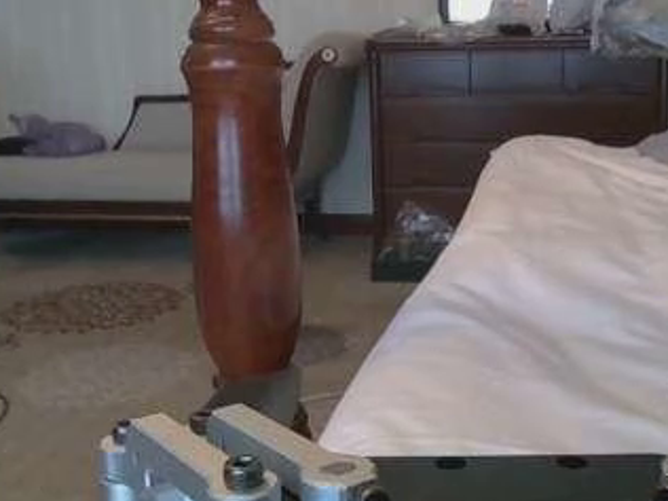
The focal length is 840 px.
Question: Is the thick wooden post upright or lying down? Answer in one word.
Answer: Upright

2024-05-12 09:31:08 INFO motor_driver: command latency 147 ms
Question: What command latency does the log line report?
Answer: 147 ms

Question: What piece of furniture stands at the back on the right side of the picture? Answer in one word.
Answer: Dresser

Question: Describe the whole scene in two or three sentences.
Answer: This is a carpeted room with a thick, polished reddish-brown wooden post in the foreground and a pale cloth-covered surface on the right. Behind them are a dark wooden chest of drawers with things on top and a light-coloured couch with a purplish item on it. Metal parts of a gripper show at the bottom edge.

Question: In this image, is the spot at pixel column 13, row 335 over 6.1 m away from the camera?
Answer: nope

